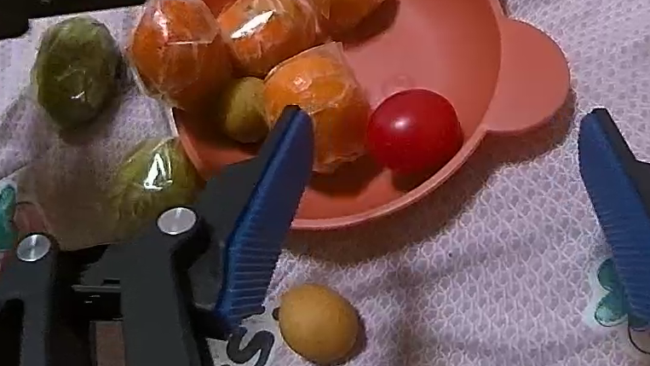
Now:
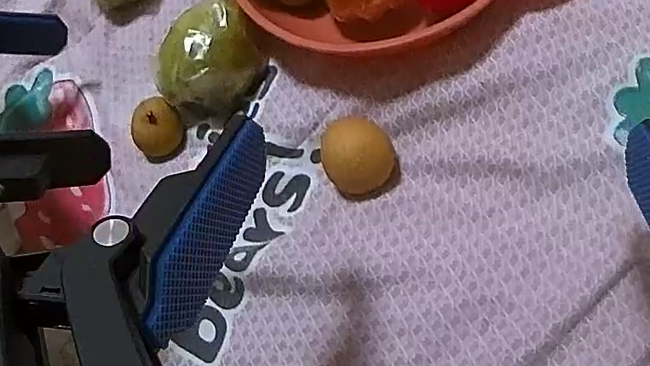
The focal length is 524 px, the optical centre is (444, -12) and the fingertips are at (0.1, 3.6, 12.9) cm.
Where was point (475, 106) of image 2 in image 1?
[444, 275]
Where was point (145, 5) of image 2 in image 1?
[98, 124]
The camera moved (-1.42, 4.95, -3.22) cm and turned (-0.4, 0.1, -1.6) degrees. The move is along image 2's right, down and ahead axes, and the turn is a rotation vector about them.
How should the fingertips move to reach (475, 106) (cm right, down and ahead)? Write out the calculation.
Match in image 1: (444, 275)
Lens distortion: too large to triangulate
Depth ≈ 18.2 cm
Right of the camera = (x - centre x) · depth / focal length = (475 - 444) · 18.2 / 524 = 1.1 cm
Down from the camera = (y - centre y) · depth / focal length = (106 - (-12)) · 18.2 / 524 = 4.1 cm
From the fingertips = (right, down, depth) - fingertips = (1.1, 4.1, 18.2) - (0.1, 3.6, 12.9) = (1.0, 0.5, 5.3) cm
Would the fingertips close on that exact spot? no
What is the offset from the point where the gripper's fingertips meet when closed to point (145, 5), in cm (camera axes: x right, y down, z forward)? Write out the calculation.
Match in image 1: (98, 124)
Lens distortion: too large to triangulate
Depth ≈ 23.4 cm
Right of the camera ≈ -15.2 cm
Down from the camera ≈ 0.9 cm
From the fingertips = (right, down, depth) - fingertips = (-15.2, 0.9, 23.4) - (0.1, 3.6, 12.9) = (-15.3, -2.7, 10.5) cm
Would the fingertips close on that exact spot? no
